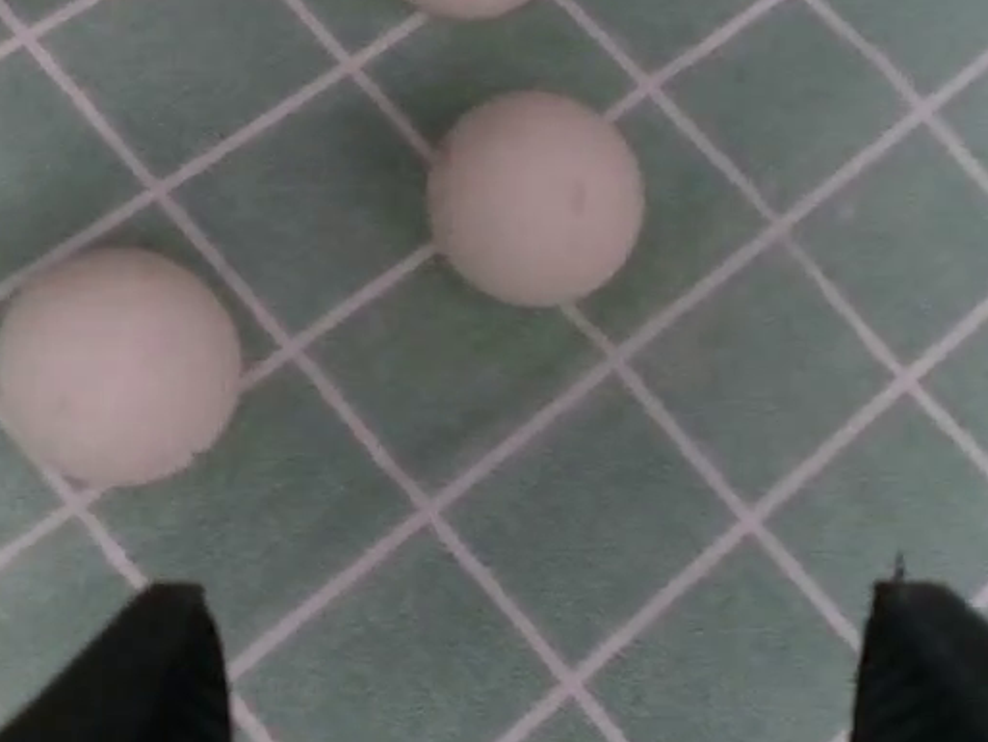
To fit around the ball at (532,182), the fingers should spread 0.038 m.
